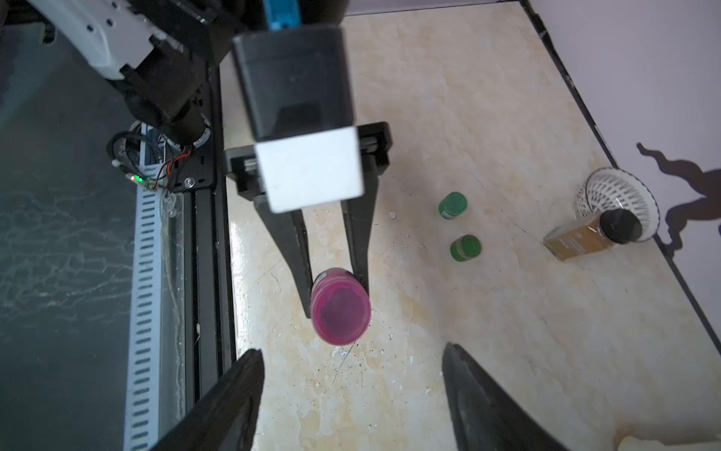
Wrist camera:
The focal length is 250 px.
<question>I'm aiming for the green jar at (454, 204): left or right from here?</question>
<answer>Right</answer>
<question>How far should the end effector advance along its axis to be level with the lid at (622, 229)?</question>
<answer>22.2 centimetres</answer>
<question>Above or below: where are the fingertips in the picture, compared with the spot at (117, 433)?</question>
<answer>Above</answer>
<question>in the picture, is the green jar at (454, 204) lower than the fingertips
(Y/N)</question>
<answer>N</answer>
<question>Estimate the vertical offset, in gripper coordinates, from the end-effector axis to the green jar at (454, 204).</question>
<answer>7.1 centimetres down</answer>
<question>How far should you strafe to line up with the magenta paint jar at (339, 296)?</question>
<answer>0.8 centimetres to the left</answer>
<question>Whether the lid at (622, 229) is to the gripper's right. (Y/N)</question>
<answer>Y</answer>
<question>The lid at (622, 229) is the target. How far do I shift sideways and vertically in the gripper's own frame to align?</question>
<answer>34.3 centimetres to the right, then 6.9 centimetres down</answer>
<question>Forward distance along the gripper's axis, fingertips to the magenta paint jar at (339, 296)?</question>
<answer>4.3 centimetres</answer>
